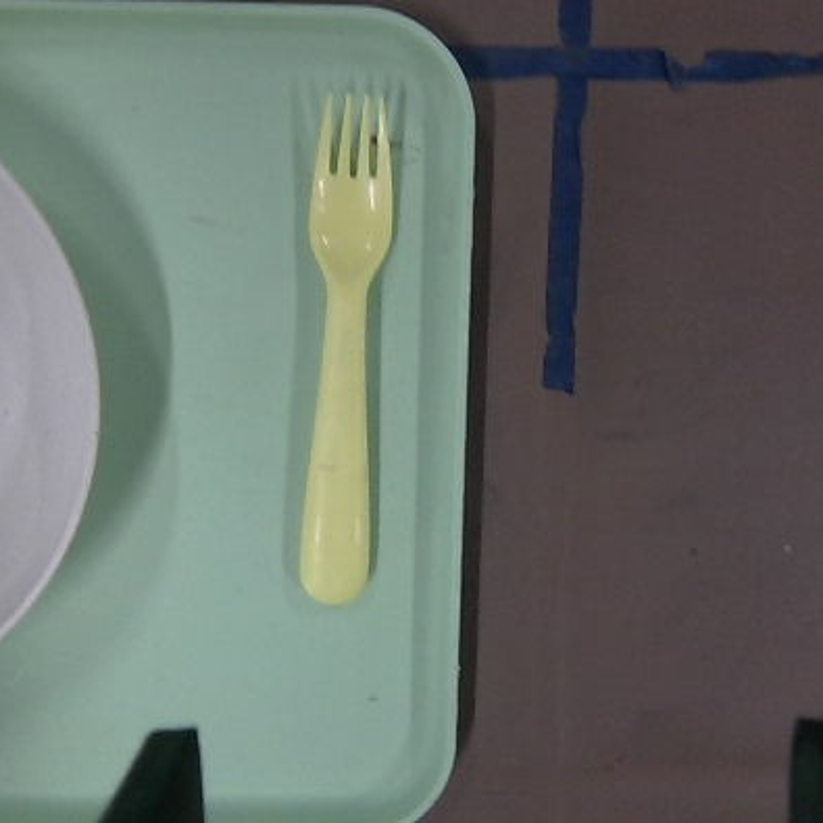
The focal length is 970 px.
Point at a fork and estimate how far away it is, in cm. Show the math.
Position in the image: (353, 173)
Edges: (333, 603), (355, 104)
Apparent size = √((355 − 333)² + (603 − 104)²) = 499 px
Real size ≈ 15.7 cm
Depth = focal length × real size ÷ apparent size = 970 × 15.7 ÷ 499 = 30.5 cm
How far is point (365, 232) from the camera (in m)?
0.297
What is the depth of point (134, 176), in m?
0.295
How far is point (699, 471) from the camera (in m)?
0.313
